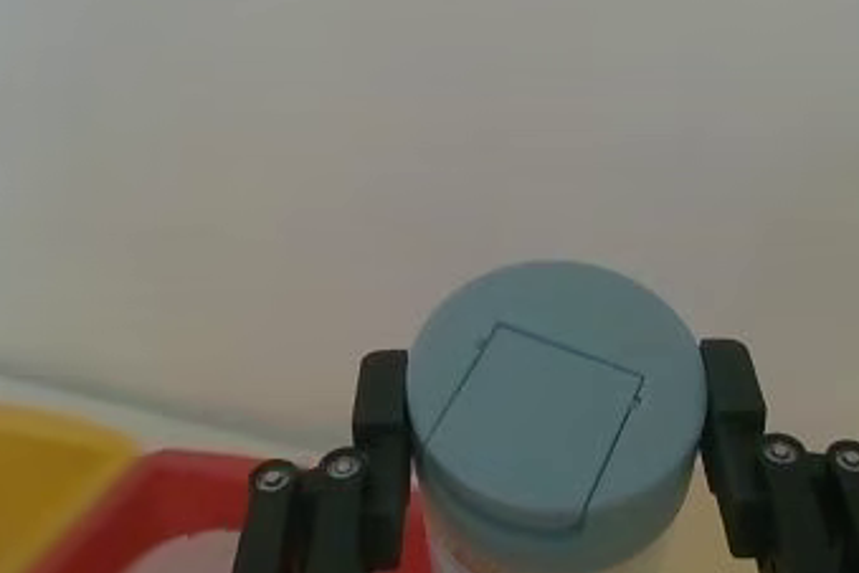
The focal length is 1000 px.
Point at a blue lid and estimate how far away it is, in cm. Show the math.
Position in the image: (551, 434)
Opposite edges: (411, 418), (703, 418)
Size in pixels = 703 - 411 = 292 px
Actual size ≈ 4.5 cm
Depth = focal length * actual size / size in pixels = 1000 * 4.5 / 292 = 15.4 cm
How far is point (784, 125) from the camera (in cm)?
33.8
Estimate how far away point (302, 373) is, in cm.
46.9
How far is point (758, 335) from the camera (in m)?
0.379
